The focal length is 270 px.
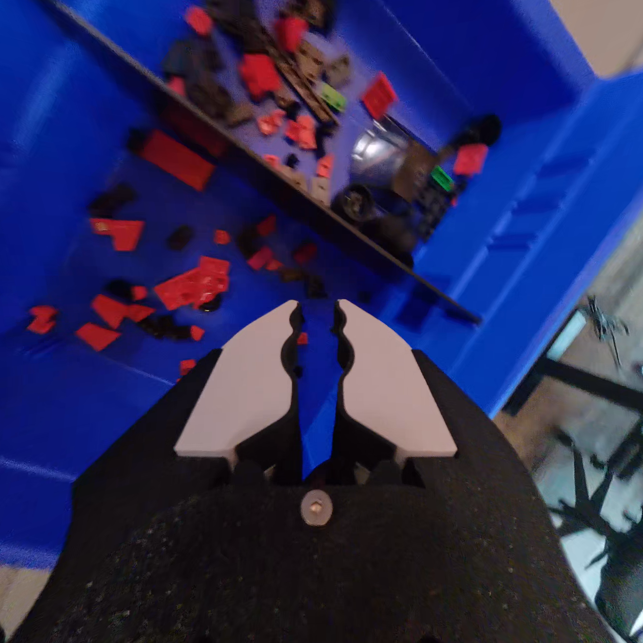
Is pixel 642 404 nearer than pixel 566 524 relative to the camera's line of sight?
Yes

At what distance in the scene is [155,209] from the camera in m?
0.151

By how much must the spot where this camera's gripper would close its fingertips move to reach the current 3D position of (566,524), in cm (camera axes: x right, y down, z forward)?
(126.9, 105.8, 125.1)

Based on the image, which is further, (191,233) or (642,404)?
(642,404)

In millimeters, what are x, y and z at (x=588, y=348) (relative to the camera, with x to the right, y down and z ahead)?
(1303, 133, 1316)

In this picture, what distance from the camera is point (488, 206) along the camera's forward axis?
0.544 feet

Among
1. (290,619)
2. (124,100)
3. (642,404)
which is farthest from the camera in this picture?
(642,404)

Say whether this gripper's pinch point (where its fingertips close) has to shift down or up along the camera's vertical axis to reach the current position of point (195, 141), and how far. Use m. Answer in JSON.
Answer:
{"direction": "up", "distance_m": 0.079}

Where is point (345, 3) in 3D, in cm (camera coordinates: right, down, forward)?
(1.3, -17.7, 15.0)

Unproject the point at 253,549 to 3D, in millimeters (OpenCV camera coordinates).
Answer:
(-11, 38, 45)

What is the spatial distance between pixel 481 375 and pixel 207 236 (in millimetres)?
164

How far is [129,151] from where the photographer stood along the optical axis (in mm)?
141

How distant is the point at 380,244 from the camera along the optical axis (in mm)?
181

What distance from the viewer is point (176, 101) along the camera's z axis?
8.7 cm

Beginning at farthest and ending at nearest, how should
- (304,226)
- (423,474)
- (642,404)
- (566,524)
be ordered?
(566,524) → (642,404) → (304,226) → (423,474)

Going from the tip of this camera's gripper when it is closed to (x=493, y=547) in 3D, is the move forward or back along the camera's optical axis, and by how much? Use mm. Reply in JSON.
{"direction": "back", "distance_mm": 99}

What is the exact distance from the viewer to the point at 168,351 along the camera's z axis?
0.564ft

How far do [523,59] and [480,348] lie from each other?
157mm

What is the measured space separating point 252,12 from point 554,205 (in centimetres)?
18.1

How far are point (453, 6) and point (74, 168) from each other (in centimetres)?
20.2

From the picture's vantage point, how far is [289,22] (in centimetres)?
13.7

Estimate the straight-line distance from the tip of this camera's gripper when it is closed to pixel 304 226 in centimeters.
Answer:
6.1

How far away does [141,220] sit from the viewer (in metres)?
0.151

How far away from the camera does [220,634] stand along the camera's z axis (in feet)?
0.121

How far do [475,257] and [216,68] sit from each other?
0.172 m

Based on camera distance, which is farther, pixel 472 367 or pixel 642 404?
pixel 642 404

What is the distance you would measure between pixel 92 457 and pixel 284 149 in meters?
0.182
